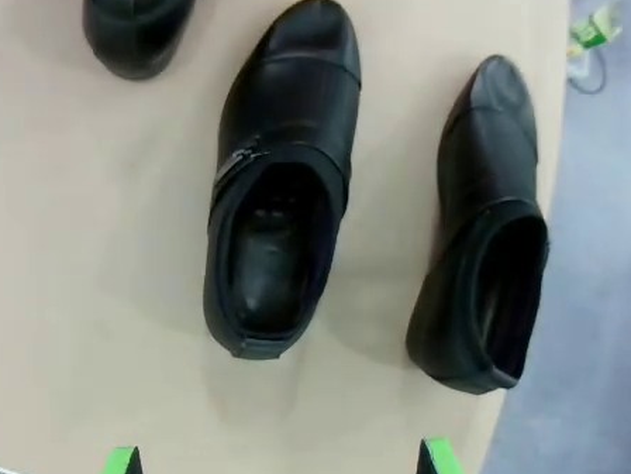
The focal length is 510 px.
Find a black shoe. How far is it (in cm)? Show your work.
Position in the image: (290, 110)
Opposite edges: (219, 170), (346, 185)
Size in the image = sqrt((346 - 219)^2 + (185 - 170)^2) = 128 px
Actual size: about 7.8 cm
Distance from the camera = focal length * actual size / size in the image = 510 * 7.8 / 128 = 31.1 cm
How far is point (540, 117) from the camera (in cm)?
40.1
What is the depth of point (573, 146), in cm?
139.8
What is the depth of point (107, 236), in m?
0.360
